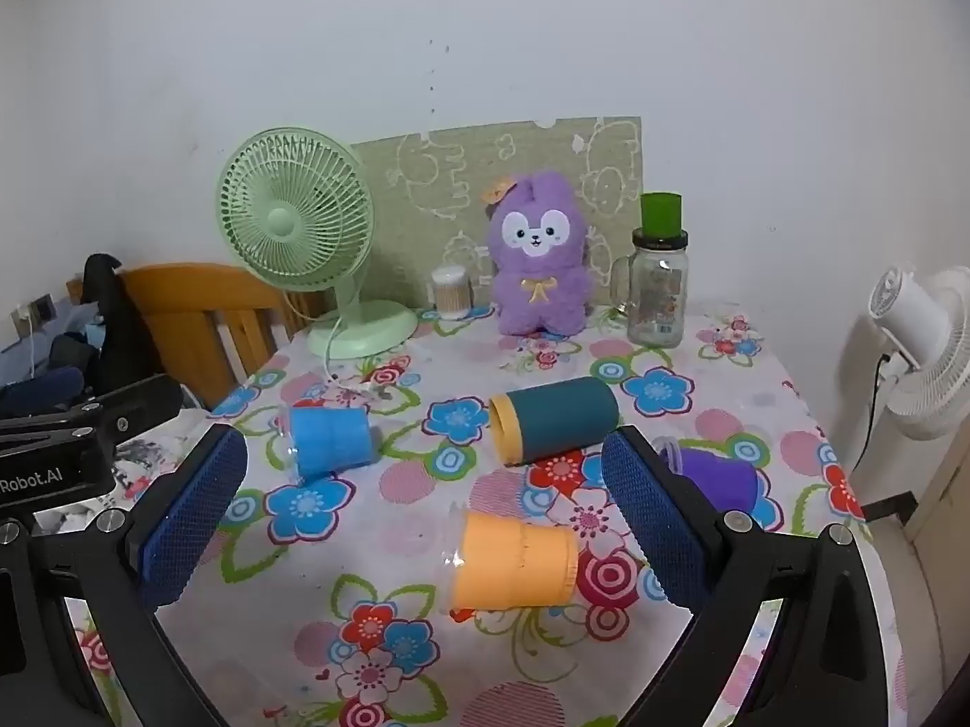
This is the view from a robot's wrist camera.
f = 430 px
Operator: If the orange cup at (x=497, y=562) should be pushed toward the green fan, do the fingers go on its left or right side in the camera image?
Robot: Right.
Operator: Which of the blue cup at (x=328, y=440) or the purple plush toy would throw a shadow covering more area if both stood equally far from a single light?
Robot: The purple plush toy.
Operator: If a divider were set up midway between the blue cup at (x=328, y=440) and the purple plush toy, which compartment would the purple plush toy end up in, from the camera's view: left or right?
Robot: Right.
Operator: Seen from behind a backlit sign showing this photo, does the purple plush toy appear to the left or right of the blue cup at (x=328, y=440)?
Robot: Left.
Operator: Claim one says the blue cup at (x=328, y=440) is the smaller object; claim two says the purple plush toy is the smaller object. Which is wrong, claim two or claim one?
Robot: Claim two.
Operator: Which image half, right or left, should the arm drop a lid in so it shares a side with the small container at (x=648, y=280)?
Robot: Right.
